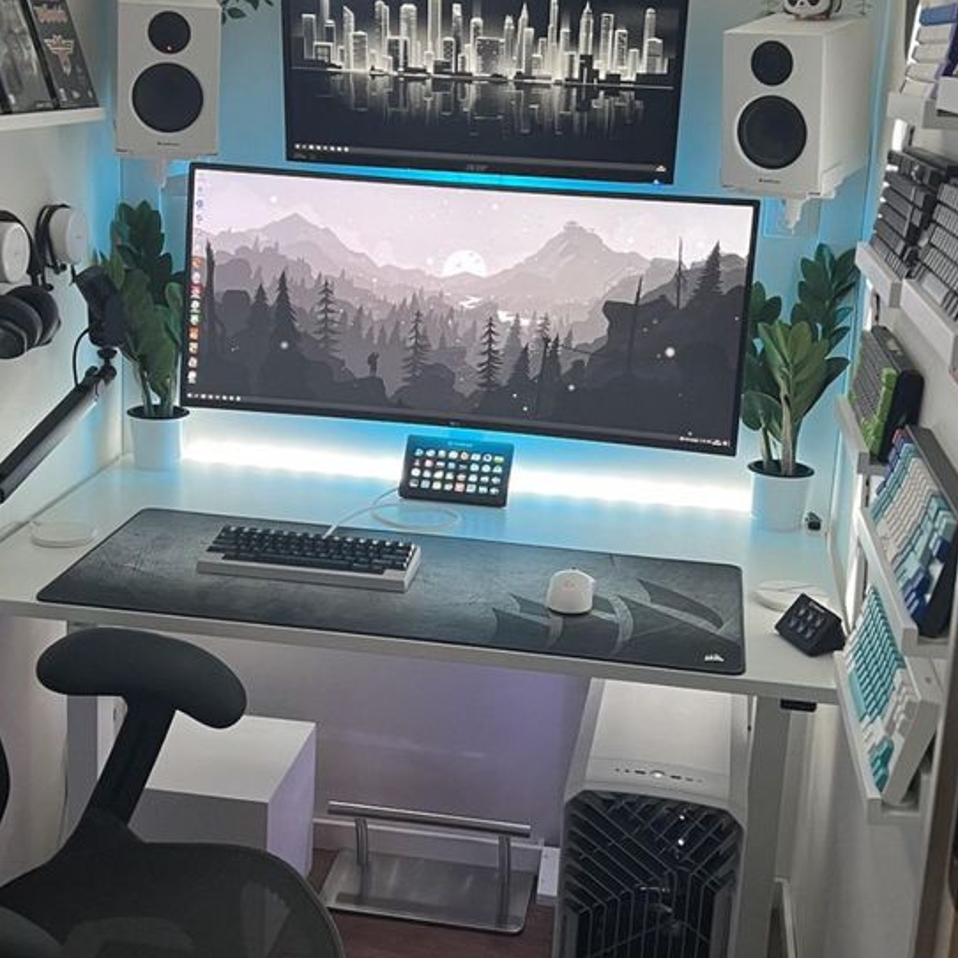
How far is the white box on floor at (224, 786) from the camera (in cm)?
241.0
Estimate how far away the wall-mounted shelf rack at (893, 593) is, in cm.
137.6
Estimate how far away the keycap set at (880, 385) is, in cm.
172.7
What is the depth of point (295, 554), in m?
2.230
